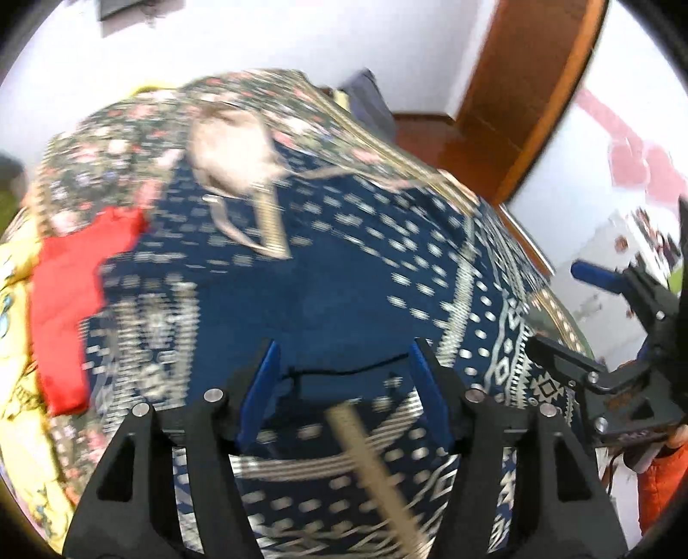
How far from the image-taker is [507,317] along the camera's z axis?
0.809 ft

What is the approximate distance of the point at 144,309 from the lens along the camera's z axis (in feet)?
0.656

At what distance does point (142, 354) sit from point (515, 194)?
140.9 cm

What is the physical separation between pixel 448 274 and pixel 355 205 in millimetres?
131

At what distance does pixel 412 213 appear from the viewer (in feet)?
1.028

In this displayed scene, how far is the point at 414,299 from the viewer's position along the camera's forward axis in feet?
0.836

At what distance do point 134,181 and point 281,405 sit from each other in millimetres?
480

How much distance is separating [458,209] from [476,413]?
1.077ft

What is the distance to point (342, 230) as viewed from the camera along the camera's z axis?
0.282m

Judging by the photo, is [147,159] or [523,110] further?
[523,110]

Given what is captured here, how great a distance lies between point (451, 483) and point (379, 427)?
2.89 inches

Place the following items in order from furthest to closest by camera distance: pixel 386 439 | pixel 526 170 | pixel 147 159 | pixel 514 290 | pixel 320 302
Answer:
1. pixel 526 170
2. pixel 147 159
3. pixel 514 290
4. pixel 320 302
5. pixel 386 439

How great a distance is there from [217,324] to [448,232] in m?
0.272

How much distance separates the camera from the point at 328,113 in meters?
0.532

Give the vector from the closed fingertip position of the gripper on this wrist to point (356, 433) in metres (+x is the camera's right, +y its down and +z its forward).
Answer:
(0.009, 0.081, 0.041)

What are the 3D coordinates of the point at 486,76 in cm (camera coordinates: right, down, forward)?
(103.3, -145.7, 129.2)

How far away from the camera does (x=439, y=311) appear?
0.250m

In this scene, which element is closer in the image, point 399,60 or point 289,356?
point 289,356

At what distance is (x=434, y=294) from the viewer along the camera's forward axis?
26.1 cm

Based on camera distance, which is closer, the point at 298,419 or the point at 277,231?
the point at 298,419

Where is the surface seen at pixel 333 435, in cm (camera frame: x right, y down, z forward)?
(-0.9, 11.7, 17.0)

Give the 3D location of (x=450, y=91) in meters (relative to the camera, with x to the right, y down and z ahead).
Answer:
(0.845, -1.488, 1.606)

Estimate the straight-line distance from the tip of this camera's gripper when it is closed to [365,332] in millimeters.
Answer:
98

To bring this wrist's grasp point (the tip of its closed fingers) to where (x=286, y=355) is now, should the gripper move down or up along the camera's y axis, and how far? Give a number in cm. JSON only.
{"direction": "down", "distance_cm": 2.9}

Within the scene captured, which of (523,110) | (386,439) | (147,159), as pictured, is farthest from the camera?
(523,110)

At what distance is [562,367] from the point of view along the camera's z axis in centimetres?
10.2

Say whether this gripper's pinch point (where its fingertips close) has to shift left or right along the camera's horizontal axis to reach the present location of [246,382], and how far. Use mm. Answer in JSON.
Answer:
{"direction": "left", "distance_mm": 34}
